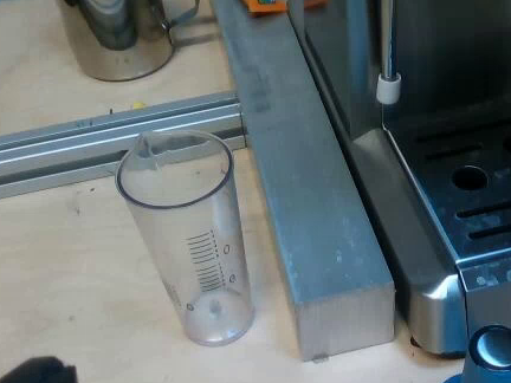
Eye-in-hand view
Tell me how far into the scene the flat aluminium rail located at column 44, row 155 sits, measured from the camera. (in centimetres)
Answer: Roughly 47.8 centimetres from the viewpoint.
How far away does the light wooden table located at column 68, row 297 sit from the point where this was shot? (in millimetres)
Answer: I'd say 427 millimetres.
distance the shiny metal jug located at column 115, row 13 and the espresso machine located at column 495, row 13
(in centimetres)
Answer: approx 28.8 centimetres
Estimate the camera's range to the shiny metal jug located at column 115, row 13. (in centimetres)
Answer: 53.5 centimetres, roughly.
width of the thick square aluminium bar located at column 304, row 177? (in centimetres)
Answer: I'd say 5.1 centimetres.
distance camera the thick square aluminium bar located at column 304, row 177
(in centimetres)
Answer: Depth: 40.7 centimetres.
